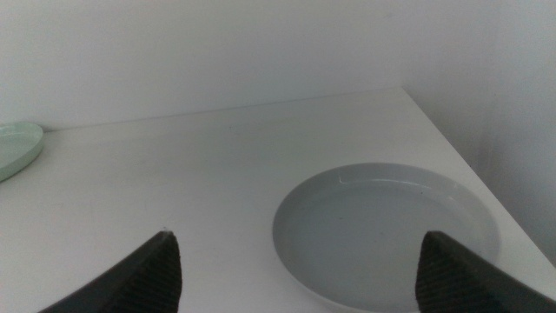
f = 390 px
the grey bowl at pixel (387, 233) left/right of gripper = Right
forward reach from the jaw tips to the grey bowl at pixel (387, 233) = 211 mm
